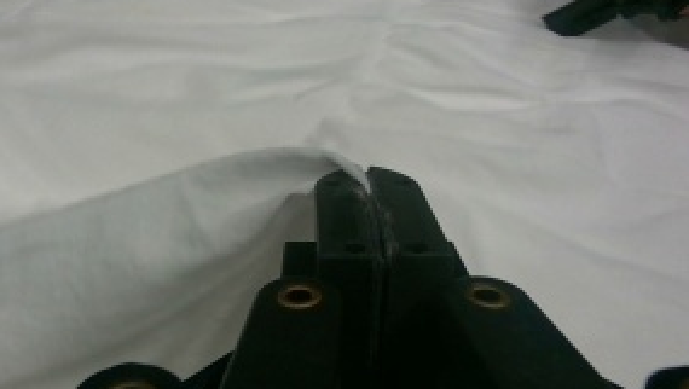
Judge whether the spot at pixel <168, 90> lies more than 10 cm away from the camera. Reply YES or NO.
YES.

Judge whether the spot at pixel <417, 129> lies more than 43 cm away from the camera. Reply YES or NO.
NO.

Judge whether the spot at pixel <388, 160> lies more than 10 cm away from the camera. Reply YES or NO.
YES.

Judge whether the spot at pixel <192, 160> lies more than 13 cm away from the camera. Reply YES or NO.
YES.

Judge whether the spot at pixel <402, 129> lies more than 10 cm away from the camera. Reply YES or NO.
YES.

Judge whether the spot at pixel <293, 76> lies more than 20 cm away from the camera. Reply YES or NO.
YES.

